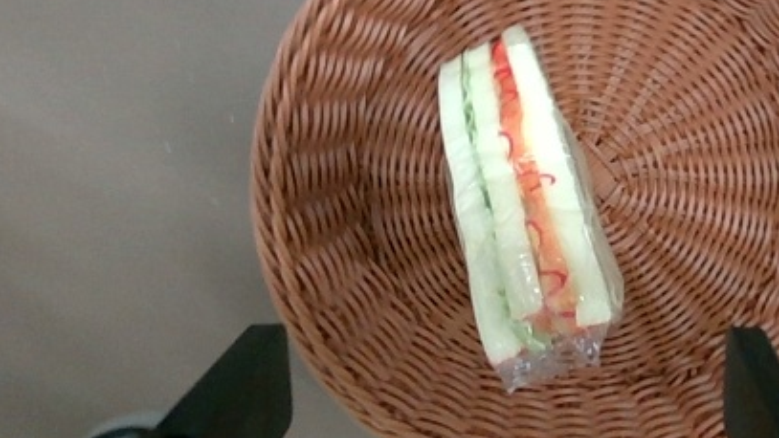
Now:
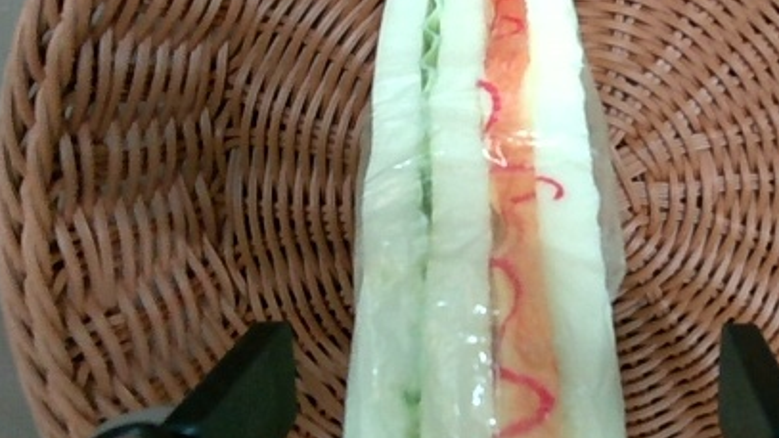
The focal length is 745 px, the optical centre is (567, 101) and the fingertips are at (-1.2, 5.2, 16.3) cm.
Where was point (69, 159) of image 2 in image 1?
[293, 229]
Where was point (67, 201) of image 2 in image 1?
[297, 252]
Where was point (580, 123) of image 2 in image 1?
[558, 141]
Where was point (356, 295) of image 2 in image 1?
[465, 258]
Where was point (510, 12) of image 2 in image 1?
[508, 87]
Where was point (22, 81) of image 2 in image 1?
[260, 191]
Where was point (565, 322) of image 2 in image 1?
[564, 240]
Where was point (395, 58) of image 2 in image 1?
[451, 130]
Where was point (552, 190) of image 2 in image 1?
[549, 180]
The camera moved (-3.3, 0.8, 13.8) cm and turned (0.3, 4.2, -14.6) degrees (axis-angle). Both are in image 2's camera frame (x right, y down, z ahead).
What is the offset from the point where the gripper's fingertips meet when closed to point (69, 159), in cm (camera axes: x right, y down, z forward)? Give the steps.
Match in image 1: (293, 229)
Lens distortion: small
Corrected for the turn = (293, 229) rotated by (-0.3, -4.2, 14.6) degrees = (204, 154)
Shift in x = 204 − 69 = 135 px
Pixels from centre = 204 − 567 = -363 px
Depth = (focal length × move right − pixels from centre × move ahead) ÷ shift = (745 × (-3.3) − (-363) × 13.8) ÷ 135 = (-2458.5 − (-5009.4)) ÷ 135 = 2550.9 ÷ 135 = 18.9 cm
Right of the camera ≈ -12.8 cm
Down from the camera ≈ 1.5 cm
Offset = (right, down, depth) − fingertips = (-12.8, 1.5, 18.9) − (-1.2, 5.2, 16.3) = (-11.6, -3.7, 2.6) cm
Between the fingers? no
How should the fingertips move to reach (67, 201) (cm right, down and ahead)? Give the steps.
Match in image 1: (297, 252)
Lens distortion: small
Corrected for the turn = (297, 252) rotated by (-0.3, -4.2, 14.6) degrees = (202, 178)
Shift in x = 202 − 67 = 135 px
Pixels from centre = 202 − 567 = -365 px
Depth = (focal length × move right − pixels from centre × move ahead) ÷ shift = (745 × (-3.3) − (-365) × 13.8) ÷ 135 = (-2458.5 − (-5037)) ÷ 135 = 2578.5 ÷ 135 = 19.1 cm
Right of the camera ≈ -13.0 cm
Down from the camera ≈ 2.6 cm
Offset = (right, down, depth) − fingertips = (-13.0, 2.6, 19.1) − (-1.2, 5.2, 16.3) = (-11.8, -2.6, 2.8) cm
Between the fingers? no
